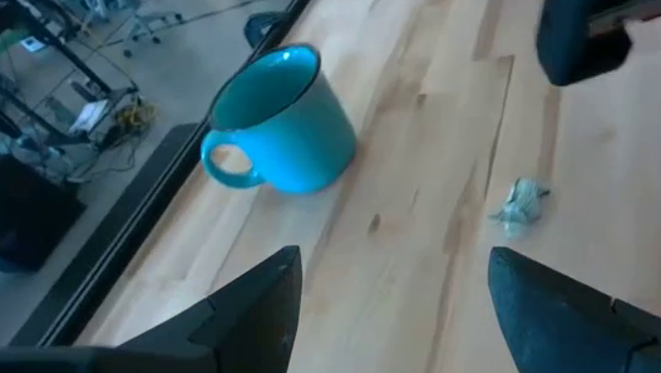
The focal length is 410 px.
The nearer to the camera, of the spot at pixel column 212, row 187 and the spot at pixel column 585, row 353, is the spot at pixel column 585, row 353.
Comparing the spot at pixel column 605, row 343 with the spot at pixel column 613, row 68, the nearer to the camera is the spot at pixel column 605, row 343.
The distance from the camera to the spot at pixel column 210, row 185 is 19 inches.
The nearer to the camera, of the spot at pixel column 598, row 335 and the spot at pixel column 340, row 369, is the spot at pixel column 598, row 335.
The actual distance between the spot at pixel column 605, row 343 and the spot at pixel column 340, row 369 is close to 9 inches.
